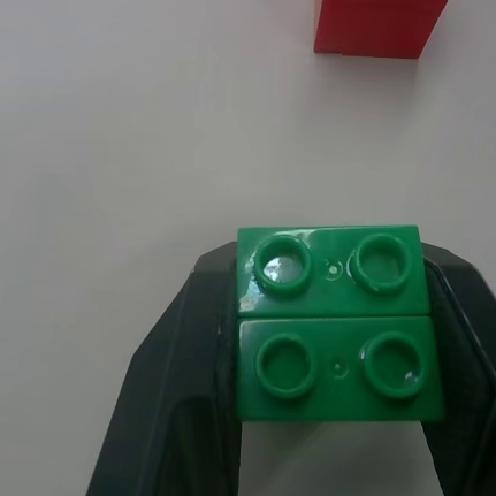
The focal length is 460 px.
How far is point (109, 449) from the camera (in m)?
0.055
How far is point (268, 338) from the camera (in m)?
0.072
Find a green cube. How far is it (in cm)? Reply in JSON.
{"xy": [333, 368], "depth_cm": 7.1}
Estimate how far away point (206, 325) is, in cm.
6.7
